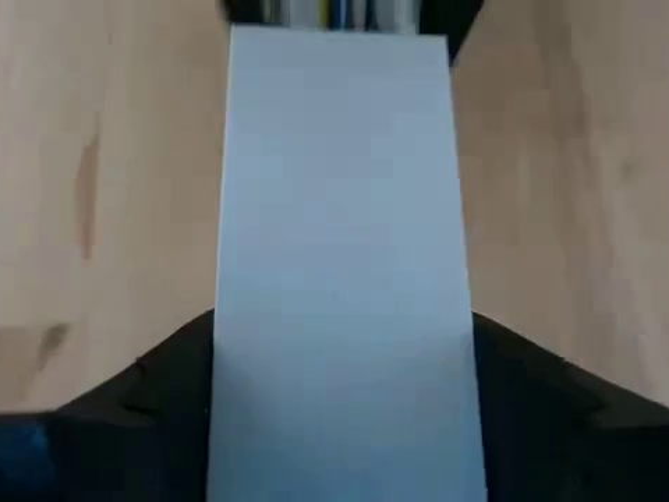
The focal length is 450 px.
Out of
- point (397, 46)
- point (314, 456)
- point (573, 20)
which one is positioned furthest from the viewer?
point (573, 20)

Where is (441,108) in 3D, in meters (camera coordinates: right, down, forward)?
(0.022, -0.030, 0.097)

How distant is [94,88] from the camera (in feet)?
0.530

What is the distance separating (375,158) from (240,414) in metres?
0.054

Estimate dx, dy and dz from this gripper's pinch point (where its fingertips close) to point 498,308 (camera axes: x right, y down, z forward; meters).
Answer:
(0.048, -0.001, 0.036)

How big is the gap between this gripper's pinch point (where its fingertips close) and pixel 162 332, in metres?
0.065

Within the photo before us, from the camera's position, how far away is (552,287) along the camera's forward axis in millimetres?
147

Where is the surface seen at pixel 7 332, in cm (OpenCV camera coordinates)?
(-10.4, 2.6, 13.7)

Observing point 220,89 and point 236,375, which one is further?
point 220,89

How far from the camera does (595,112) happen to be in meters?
0.165

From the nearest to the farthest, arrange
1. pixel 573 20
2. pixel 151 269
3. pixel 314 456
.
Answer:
pixel 314 456
pixel 151 269
pixel 573 20

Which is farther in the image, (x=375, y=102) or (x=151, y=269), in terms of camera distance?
(x=151, y=269)

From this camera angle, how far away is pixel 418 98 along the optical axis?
9.7cm

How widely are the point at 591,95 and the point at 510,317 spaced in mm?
87

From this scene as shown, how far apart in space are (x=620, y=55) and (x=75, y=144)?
0.199 m

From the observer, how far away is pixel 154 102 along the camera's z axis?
16.1 cm

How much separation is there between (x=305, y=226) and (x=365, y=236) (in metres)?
0.011

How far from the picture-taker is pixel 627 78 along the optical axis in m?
0.169

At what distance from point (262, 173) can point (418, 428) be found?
0.054 m

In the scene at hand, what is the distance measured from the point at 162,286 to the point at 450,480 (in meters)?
0.103

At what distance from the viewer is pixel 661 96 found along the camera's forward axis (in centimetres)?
16.7

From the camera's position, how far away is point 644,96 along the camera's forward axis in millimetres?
167

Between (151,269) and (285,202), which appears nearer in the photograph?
(285,202)

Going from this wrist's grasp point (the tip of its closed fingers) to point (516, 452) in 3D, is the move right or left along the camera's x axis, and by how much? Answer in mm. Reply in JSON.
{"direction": "right", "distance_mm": 28}

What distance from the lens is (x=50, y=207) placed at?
0.487 ft

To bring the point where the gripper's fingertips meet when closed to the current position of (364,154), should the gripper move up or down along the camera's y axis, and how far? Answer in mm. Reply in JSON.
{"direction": "up", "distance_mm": 38}

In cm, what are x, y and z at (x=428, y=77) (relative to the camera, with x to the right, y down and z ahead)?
(2.0, -3.7, 9.9)
